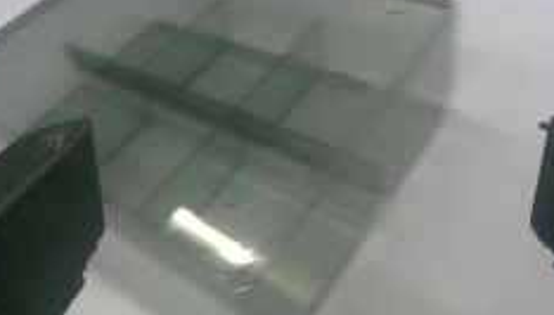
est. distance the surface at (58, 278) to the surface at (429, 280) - 11.9 cm.
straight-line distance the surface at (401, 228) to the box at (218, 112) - 8.4 cm.
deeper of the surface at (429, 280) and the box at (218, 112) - The box at (218, 112).
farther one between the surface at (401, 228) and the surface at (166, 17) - The surface at (166, 17).
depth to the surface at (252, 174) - 20.6 cm.
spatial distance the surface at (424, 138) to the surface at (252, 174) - 6.9 cm.
